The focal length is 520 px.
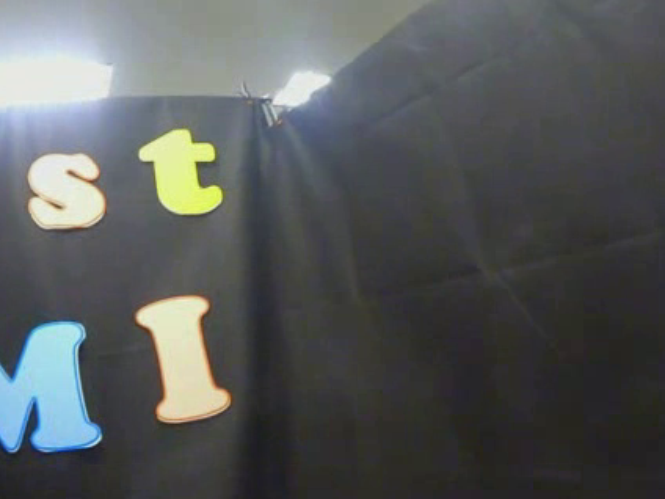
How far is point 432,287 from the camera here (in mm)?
875

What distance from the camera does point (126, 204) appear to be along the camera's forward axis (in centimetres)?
105.7

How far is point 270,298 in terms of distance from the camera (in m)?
1.13

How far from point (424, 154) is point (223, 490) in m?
0.84

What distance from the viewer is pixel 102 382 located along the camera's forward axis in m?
0.87

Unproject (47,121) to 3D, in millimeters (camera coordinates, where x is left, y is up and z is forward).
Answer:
(665, 386, 1059)

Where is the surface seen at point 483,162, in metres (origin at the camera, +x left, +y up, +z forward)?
(-0.272, 0.167, 0.827)

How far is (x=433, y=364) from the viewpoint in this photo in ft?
2.75

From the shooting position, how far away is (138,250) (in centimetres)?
102.2

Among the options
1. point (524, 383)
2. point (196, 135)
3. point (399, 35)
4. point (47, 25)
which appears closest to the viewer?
point (524, 383)

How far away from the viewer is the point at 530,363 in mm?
707

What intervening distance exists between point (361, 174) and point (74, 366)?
73.2cm

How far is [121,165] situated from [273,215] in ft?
1.27

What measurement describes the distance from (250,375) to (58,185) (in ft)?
2.12

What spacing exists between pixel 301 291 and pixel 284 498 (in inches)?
20.16

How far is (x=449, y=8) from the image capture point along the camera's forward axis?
35.06 inches

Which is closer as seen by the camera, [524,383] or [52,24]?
[524,383]

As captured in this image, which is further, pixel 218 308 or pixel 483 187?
pixel 218 308

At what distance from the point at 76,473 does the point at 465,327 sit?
777 mm

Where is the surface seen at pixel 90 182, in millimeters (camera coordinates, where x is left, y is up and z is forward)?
(538, 185, 1038)

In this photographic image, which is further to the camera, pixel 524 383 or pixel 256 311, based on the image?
pixel 256 311

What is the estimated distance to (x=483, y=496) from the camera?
696 mm

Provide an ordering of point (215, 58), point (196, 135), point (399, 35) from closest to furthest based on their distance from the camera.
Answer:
point (399, 35) → point (196, 135) → point (215, 58)
